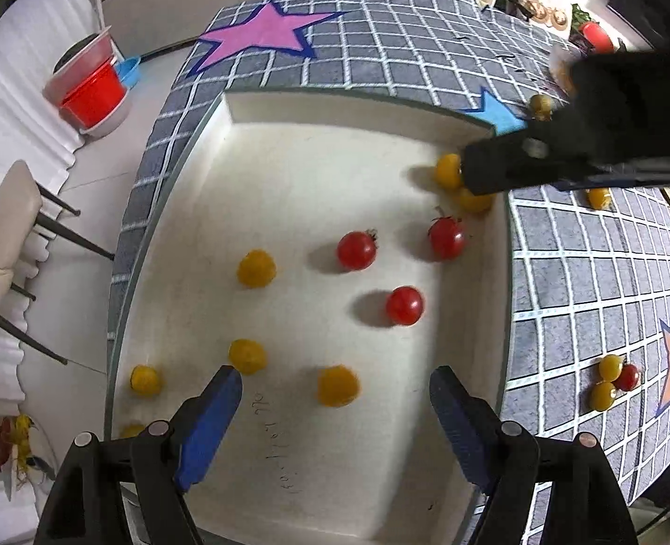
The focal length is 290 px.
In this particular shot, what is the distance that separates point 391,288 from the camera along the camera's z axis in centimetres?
16.7

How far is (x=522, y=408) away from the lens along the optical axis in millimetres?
144

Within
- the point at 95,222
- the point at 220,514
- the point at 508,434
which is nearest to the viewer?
the point at 508,434

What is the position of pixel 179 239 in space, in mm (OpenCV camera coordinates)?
(-107, -24, 180)

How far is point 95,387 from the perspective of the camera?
0.661m

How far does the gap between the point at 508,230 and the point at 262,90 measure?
197 mm

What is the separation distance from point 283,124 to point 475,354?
0.716 ft

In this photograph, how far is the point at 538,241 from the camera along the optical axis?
7.05 inches

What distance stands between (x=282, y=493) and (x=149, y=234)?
6.93 inches

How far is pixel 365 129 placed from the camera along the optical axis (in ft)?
0.679

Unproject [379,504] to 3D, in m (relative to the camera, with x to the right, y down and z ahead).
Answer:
(0.026, 0.136, 0.129)

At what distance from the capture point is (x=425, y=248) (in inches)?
6.89

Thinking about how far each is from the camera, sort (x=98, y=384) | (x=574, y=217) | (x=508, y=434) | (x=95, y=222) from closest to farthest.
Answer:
(x=508, y=434)
(x=574, y=217)
(x=98, y=384)
(x=95, y=222)

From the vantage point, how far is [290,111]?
20.1 cm

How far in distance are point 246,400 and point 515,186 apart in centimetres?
16.4

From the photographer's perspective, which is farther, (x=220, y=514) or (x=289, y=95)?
(x=289, y=95)

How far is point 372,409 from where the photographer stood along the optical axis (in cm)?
14.7

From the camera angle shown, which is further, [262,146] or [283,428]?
[262,146]

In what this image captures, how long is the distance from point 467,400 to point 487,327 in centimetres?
8.2

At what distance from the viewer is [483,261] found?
170 millimetres

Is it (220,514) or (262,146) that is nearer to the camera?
(220,514)

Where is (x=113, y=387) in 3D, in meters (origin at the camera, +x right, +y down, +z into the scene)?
(-0.131, 0.065, 0.123)

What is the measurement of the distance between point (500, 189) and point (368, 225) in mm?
105
